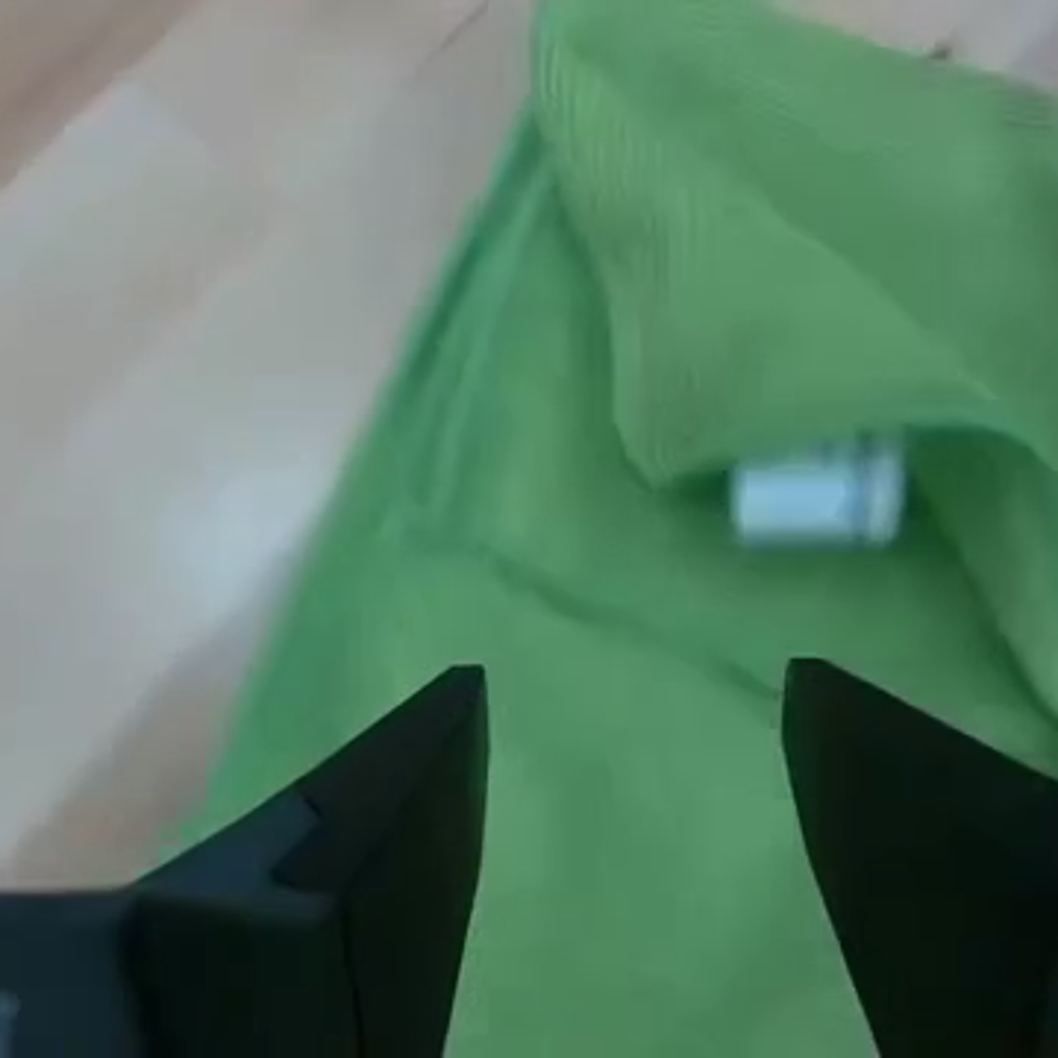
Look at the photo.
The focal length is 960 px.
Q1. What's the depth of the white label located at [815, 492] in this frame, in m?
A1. Somewhere near 0.148m.

